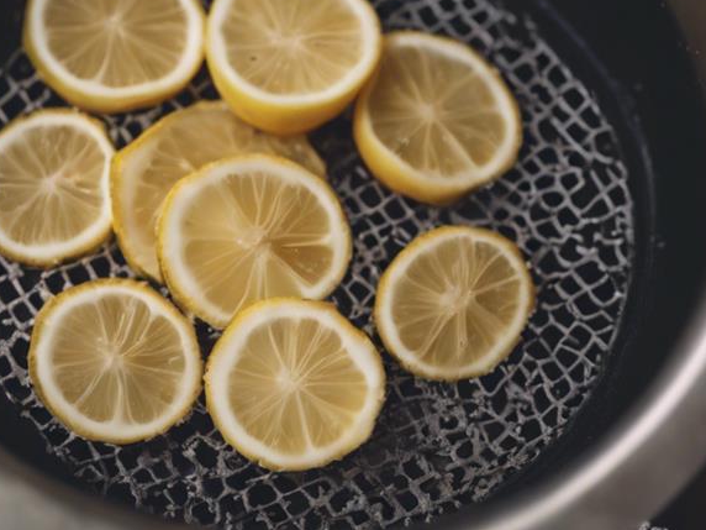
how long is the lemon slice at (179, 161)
6.3 cm

